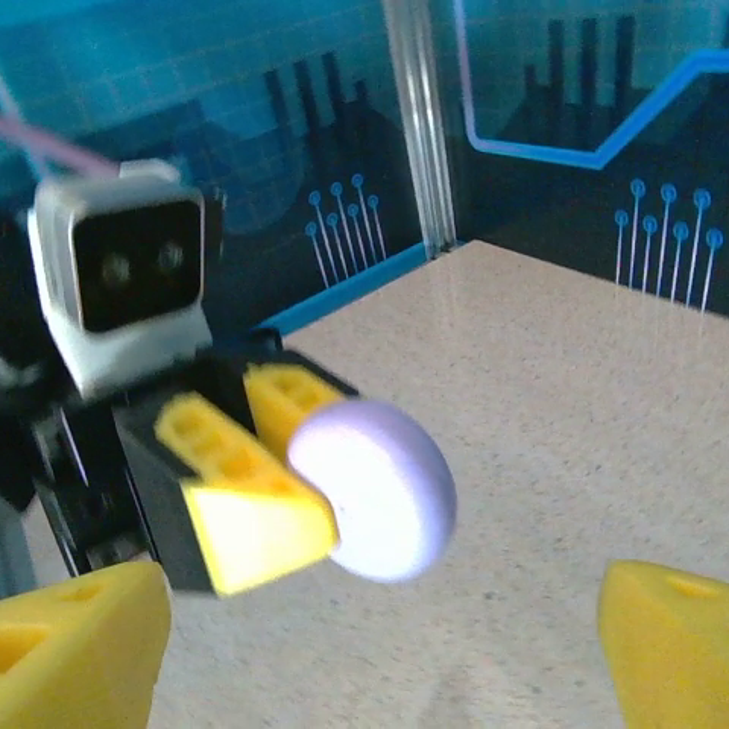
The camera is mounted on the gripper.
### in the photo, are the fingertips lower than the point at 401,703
No.

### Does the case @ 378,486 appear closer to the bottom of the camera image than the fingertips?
No.

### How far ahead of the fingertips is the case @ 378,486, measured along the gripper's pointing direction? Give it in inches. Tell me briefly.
Something like 2 inches.

